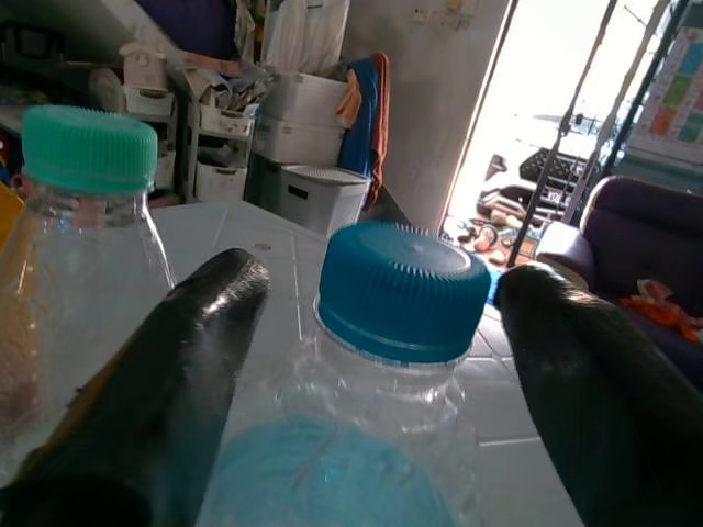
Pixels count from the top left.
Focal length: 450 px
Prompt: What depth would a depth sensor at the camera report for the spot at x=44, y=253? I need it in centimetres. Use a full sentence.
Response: The image puts the spot at x=44, y=253 at a depth of 12.0 centimetres.

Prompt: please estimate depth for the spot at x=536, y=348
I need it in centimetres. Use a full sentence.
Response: Seen from the camera, the spot at x=536, y=348 lies at a depth of 8.0 centimetres.

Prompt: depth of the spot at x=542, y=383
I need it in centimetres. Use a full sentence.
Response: The spot at x=542, y=383 has a depth from the camera of 7.8 centimetres.

